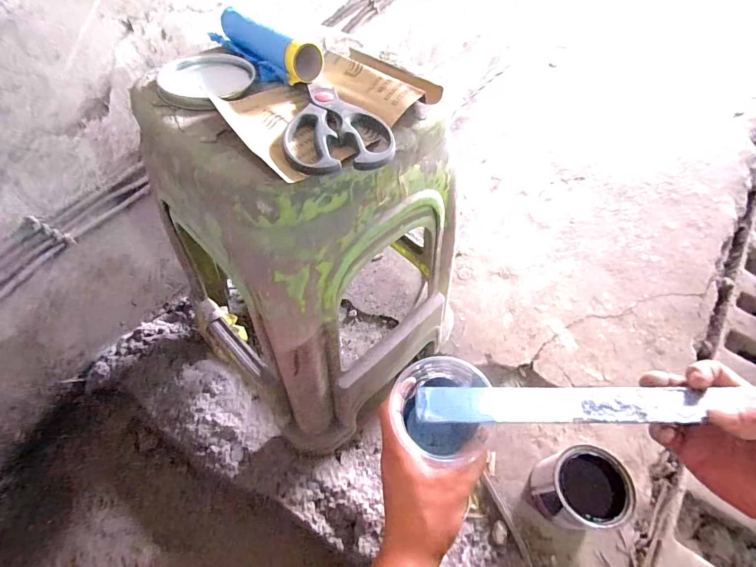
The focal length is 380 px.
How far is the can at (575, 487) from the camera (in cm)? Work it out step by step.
Edges: (527, 487), (634, 487)
Physical size ≈ 16.6 cm
Size in pixels = 634 - 527 = 107 px
Depth = focal length · physical size / size in pixels = 380 · 16.6 / 107 = 59.0 cm
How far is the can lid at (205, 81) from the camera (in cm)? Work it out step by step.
Edges: (156, 78), (256, 78)
Physical size ≈ 10.3 cm
Size in pixels = 256 - 156 = 100 px
Depth = focal length · physical size / size in pixels = 380 · 10.3 / 100 = 39.1 cm
